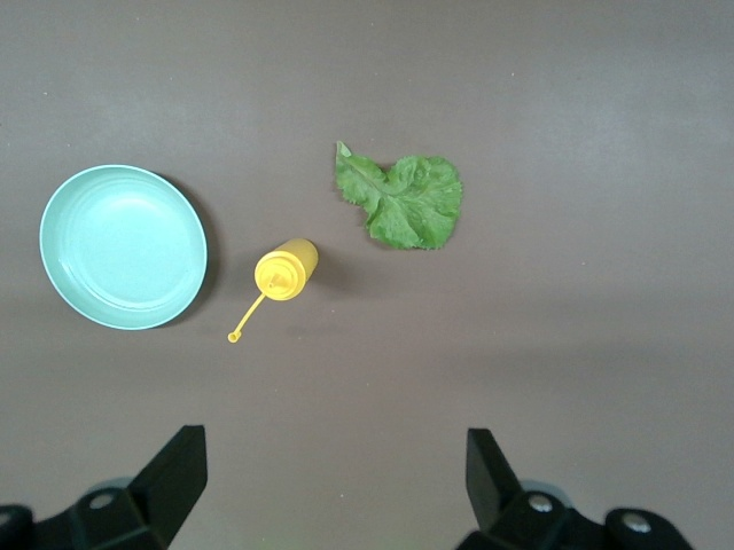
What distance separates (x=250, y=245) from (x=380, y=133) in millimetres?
209

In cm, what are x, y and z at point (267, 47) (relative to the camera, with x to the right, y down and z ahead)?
(-11.7, -26.3, 50.5)

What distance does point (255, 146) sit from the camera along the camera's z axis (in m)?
0.527

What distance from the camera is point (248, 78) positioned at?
51.2 centimetres

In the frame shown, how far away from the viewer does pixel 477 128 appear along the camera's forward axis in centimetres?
52.3

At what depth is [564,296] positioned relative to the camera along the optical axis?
0.562m

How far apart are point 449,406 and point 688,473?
13.89 inches

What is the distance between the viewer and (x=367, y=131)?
52.4cm

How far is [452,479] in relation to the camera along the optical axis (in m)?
0.615

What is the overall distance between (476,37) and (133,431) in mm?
665

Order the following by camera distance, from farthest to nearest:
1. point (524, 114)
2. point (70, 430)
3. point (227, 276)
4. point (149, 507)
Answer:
point (70, 430) > point (227, 276) > point (524, 114) > point (149, 507)

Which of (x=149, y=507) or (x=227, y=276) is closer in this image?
(x=149, y=507)

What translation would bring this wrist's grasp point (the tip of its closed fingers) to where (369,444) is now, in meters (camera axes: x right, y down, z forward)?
(0.011, 0.168, 0.440)

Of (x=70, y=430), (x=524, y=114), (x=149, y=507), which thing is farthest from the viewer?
(x=70, y=430)

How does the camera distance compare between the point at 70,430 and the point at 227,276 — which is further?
the point at 70,430

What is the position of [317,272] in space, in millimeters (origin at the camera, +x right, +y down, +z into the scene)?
(-66, -6, 557)

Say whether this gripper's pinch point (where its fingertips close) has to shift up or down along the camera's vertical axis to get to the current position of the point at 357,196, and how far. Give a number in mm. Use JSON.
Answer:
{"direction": "up", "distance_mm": 156}

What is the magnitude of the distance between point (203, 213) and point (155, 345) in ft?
0.613

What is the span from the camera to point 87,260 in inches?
21.53

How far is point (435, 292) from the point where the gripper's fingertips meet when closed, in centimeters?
41.0

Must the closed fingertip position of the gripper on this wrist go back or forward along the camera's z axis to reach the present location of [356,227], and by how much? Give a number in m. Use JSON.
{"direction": "forward", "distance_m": 0.383}

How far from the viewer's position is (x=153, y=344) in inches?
22.69

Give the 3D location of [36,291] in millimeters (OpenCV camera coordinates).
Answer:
(-427, 19, 563)

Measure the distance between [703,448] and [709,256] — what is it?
10.60 inches

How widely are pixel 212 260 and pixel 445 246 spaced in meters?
0.291

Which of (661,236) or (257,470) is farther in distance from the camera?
(257,470)

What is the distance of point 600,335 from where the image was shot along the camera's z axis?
57.2 centimetres
